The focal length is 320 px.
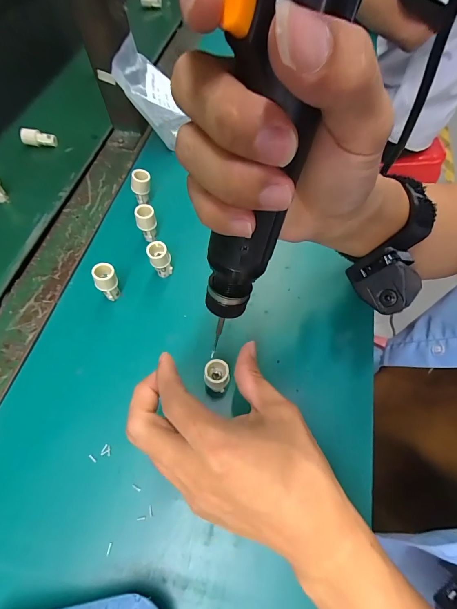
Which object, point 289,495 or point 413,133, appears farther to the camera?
point 413,133

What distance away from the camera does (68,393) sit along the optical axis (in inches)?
10.87

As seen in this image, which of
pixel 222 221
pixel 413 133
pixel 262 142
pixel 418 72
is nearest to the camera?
pixel 262 142

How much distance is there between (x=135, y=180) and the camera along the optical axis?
346mm

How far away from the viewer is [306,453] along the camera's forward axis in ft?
0.570

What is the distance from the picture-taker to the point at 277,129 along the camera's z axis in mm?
106

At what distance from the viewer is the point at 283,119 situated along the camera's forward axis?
105 mm

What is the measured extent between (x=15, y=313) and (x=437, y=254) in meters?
0.389

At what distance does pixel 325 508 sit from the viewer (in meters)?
0.162

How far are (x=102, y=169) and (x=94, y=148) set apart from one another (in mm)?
62

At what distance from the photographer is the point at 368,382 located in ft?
0.926

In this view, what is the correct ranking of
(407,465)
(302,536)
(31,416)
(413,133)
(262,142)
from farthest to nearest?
1. (413,133)
2. (407,465)
3. (31,416)
4. (302,536)
5. (262,142)

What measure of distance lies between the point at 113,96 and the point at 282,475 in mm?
450

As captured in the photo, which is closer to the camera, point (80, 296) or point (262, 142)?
point (262, 142)

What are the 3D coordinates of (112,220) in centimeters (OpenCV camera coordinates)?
(-13.3, -9.6, 36.6)

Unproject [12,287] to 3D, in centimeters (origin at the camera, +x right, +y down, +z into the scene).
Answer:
(-21.5, -1.7, 32.1)

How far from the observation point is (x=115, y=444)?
0.259 meters

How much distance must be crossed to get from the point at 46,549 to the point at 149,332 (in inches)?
6.88

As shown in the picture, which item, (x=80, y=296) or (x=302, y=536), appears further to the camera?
(x=80, y=296)

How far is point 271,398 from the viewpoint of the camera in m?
0.198

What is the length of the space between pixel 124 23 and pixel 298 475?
444 millimetres

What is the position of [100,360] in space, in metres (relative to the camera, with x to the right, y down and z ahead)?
(-0.117, 0.051, 0.292)
